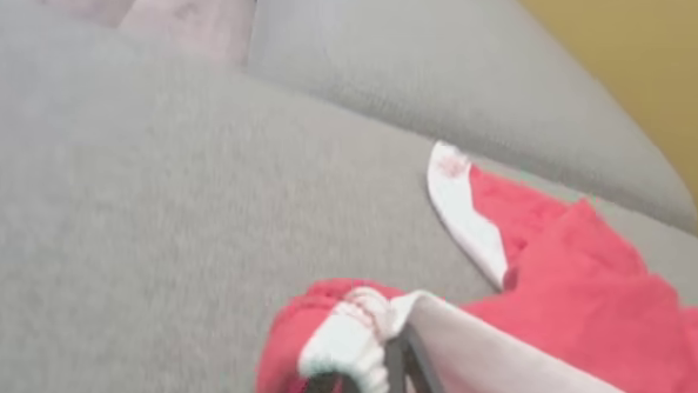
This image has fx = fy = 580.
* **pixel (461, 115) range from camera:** 24.1 inches.
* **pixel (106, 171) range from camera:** 9.4 inches.
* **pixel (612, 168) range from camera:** 26.4 inches.
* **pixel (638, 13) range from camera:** 42.1 inches.
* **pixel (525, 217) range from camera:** 12.7 inches.
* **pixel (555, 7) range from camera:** 53.6 inches.
